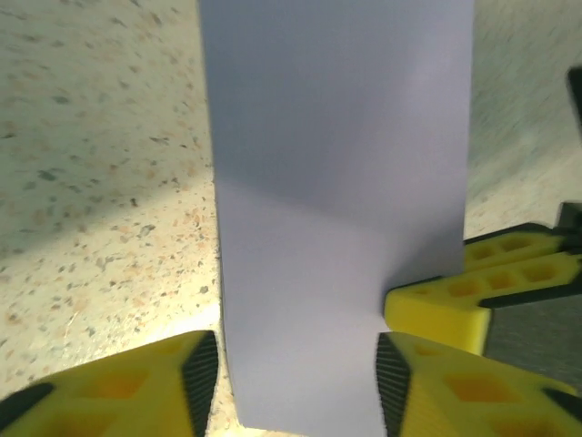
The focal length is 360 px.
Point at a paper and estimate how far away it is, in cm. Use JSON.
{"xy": [338, 97], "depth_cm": 12.8}
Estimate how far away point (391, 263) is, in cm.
13.3
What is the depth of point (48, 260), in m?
0.126
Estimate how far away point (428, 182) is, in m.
0.124
